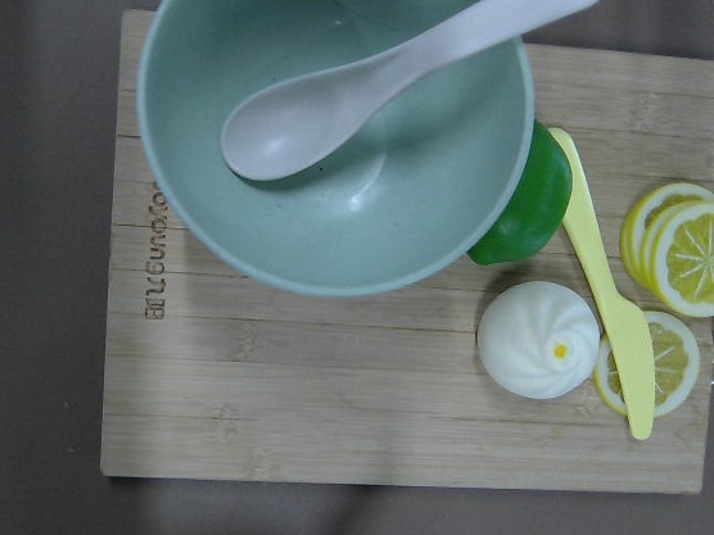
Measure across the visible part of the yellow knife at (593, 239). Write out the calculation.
Physical size ≈ 16.5 cm
Edge pixels: (557, 128), (652, 418)
Size in the image = √((652 − 557)² + (418 − 128)²) = 305 px
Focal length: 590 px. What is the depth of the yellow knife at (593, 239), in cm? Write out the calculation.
Depth = focal length × physical size / size in the image = 590 × 16.5 / 305 = 31.9 cm
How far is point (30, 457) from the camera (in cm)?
31.8
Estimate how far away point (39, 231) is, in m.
0.313
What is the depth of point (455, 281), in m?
0.312
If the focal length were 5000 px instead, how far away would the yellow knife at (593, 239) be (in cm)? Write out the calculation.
Depth = focal length × physical size / size in the image = 5000 × 16.5 / 305 = 270.5 cm
